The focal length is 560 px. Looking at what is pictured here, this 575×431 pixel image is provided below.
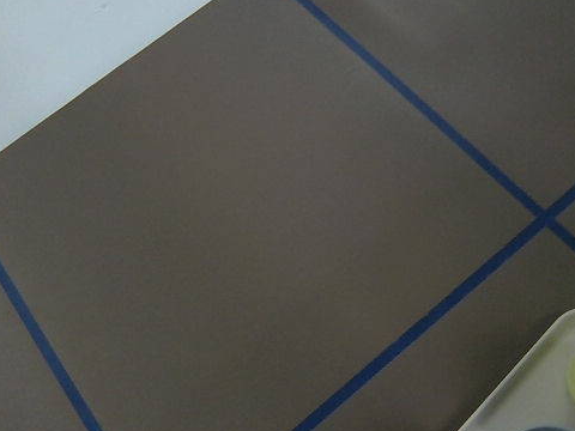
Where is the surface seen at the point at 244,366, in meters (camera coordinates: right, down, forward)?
(-0.033, 0.118, 0.436)

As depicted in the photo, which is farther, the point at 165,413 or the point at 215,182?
the point at 215,182

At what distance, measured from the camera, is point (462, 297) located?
0.424m

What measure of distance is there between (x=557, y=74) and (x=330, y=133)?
0.204m

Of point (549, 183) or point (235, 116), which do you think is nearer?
point (549, 183)

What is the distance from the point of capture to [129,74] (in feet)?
1.808

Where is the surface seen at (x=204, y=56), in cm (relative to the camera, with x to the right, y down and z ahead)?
(-8.0, -15.3, 54.4)

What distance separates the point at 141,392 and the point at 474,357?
0.258 metres

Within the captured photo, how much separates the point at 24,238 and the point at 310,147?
268 millimetres

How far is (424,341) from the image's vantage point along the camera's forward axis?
1.372 feet

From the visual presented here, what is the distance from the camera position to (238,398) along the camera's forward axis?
0.428 meters

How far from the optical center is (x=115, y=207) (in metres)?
0.503

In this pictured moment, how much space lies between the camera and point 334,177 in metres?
0.477

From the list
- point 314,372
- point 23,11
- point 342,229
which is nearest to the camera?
point 314,372

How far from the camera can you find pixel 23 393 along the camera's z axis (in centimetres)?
45.9

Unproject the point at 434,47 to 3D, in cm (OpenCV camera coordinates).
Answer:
(13.4, -15.4, 50.4)

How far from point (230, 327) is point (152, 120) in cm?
21.2

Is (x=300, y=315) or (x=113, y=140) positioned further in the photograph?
(x=113, y=140)

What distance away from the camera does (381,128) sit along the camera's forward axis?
48.6cm

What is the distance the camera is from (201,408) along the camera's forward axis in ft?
1.412

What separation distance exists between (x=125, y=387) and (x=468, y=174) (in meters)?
0.327

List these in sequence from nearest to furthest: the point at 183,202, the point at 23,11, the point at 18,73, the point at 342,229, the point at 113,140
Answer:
the point at 342,229
the point at 183,202
the point at 113,140
the point at 18,73
the point at 23,11

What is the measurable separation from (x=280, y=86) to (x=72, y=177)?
0.209 m
